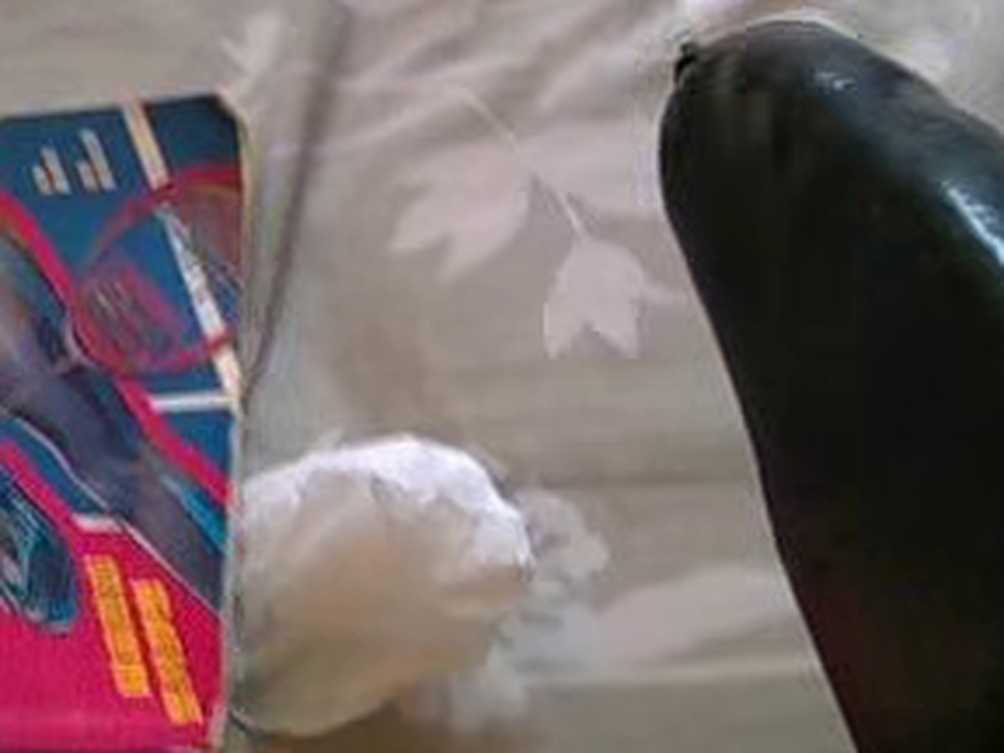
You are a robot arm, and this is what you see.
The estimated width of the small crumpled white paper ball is 2.4 in.
